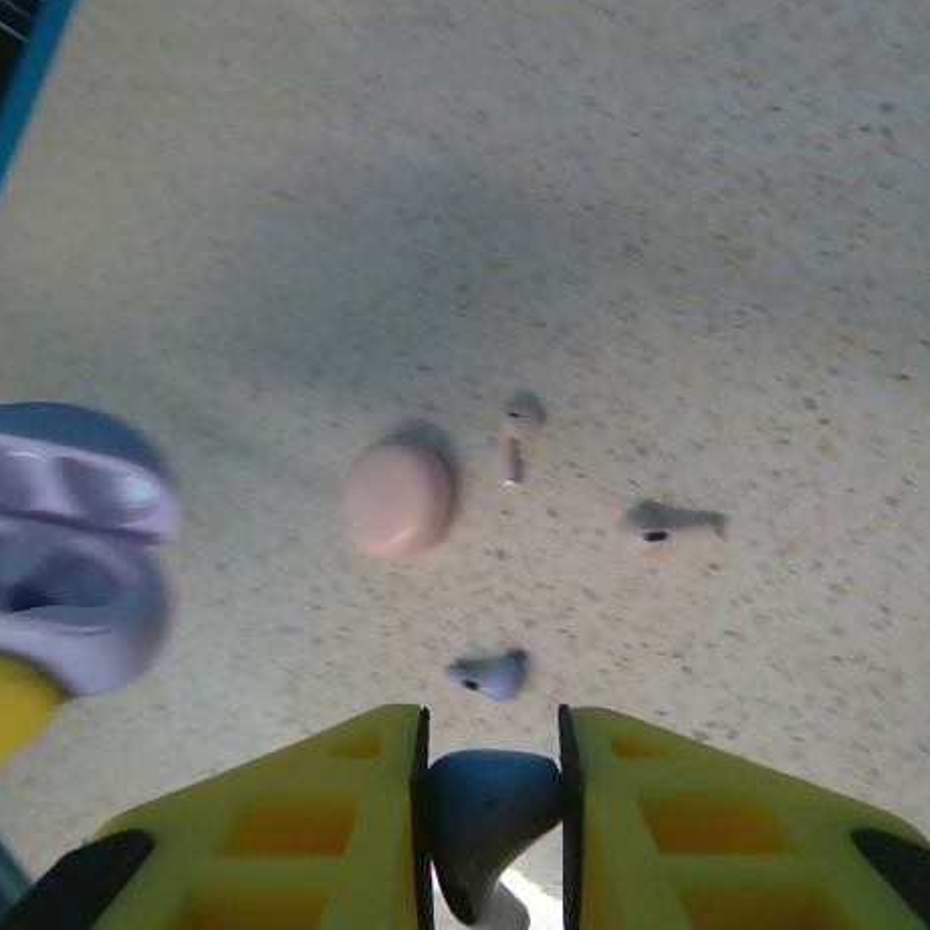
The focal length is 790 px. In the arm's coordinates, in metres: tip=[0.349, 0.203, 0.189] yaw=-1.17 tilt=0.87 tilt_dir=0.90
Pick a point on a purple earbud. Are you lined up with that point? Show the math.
Purple earbud: at (491, 805)
Spot straight below the gripper: (496, 747)
Offset right in the image ≈ 0.002 m
Offset up in the image ≈ -0.006 m
Image right, in the arm's axes = (cos(yaw), sin(yaw)) = (cos(-1.17), sin(-1.17)) = (0.390, -0.921)
Image up, in the arm's axes = (-sin(yaw), cos(yaw)) = (0.921, 0.390)
Move = offset right × image right + offset up × image up = 0.002 × (0.390, -0.921) + (-0.006) × (0.921, 0.390) = (-0.005, -0.004) m
New position = tip + move = (0.349, 0.203) + (-0.005, -0.004) = (0.344, 0.199) m
Length of the move = √((-0.005)² + (-0.004)²) = 0.006 m
Lined up (within 0.02 m)? 0.006 < 0.02, so yes
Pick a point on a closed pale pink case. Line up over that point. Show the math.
Closed pale pink case: at (398, 497)
Spot straight below the gripper: (496, 747)
Offset right in the image ≈ -0.133 m
Offset up in the image ≈ 0.077 m
Image right, in the arm's axes = (cos(yaw), sin(yaw)) = (cos(-1.17), sin(-1.17)) = (0.390, -0.921)
Image up, in the arm's axes = (-sin(yaw), cos(yaw)) = (0.921, 0.390)
Move = offset right × image right + offset up × image up = -0.133 × (0.390, -0.921) + 0.077 × (0.921, 0.390) = (0.019, 0.153) m
New position = tip + move = (0.349, 0.203) + (0.019, 0.153) = (0.368, 0.356) m
Length of the move = √(0.019² + 0.153²) = 0.154 m
Lined up already (within 0.02 m)? 0.154 ≥ 0.02, so no
